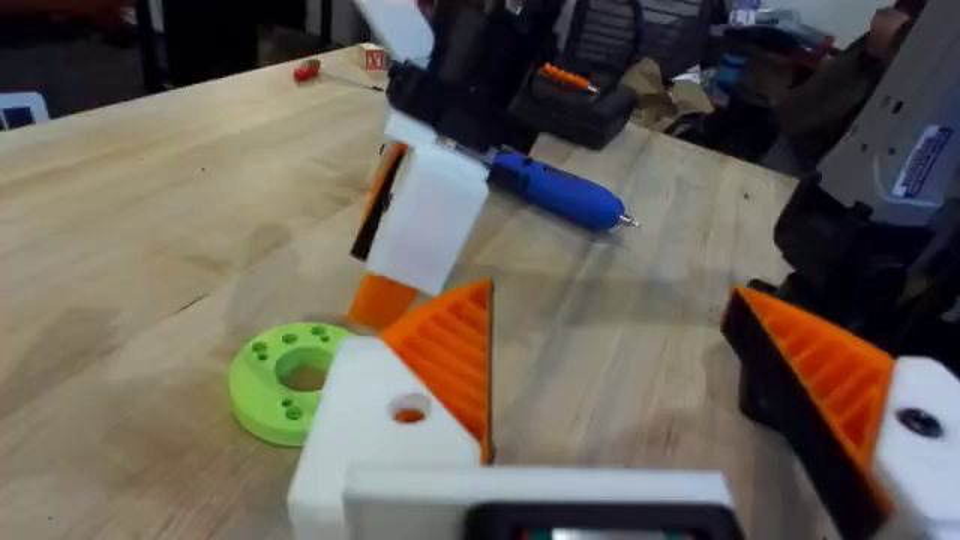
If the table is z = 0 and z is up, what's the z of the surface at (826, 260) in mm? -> 125 millimeters.
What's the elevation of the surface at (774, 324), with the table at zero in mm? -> 214 millimeters.
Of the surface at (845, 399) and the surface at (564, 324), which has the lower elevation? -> The surface at (564, 324).
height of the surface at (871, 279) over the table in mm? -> 124 millimeters.
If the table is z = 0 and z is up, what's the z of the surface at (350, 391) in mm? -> 202 millimeters.
